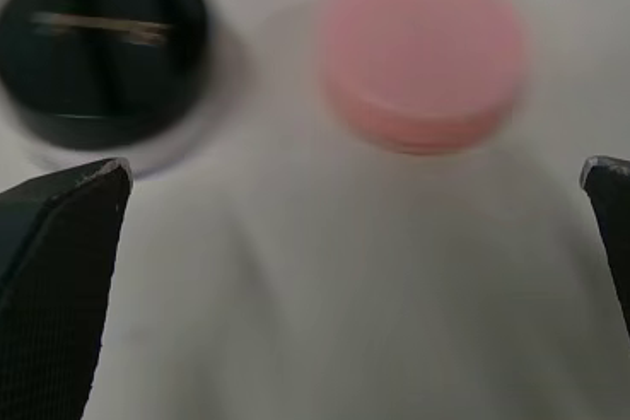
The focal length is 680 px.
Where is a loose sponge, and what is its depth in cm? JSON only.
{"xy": [420, 55], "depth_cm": 15.8}
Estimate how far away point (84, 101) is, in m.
0.137
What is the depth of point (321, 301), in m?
0.131
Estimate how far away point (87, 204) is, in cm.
8.4
